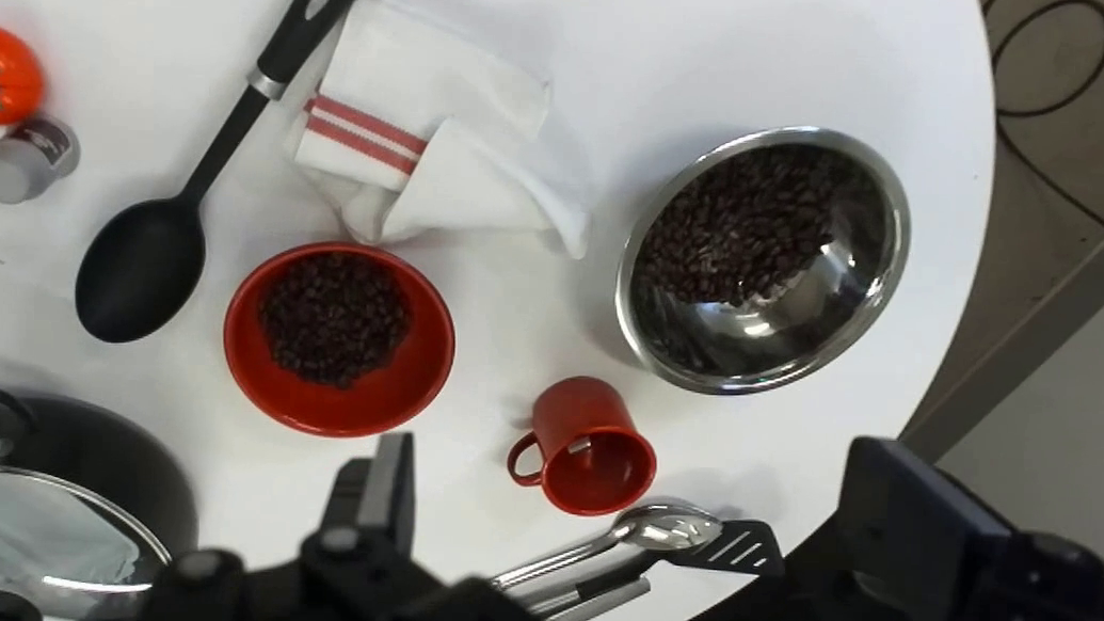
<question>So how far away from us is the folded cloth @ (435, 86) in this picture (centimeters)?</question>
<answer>It's roughly 50 centimeters from the lens.</answer>
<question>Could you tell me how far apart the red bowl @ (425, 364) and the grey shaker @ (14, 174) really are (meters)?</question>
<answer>It's about 0.30 meters.</answer>
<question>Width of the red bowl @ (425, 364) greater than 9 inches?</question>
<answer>No.</answer>
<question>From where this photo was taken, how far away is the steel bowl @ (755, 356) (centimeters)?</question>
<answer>Somewhere near 62 centimeters.</answer>
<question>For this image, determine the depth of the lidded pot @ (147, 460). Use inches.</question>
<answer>Maybe 25 inches.</answer>
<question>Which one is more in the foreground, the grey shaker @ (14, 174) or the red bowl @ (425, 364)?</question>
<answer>The grey shaker is closest.</answer>
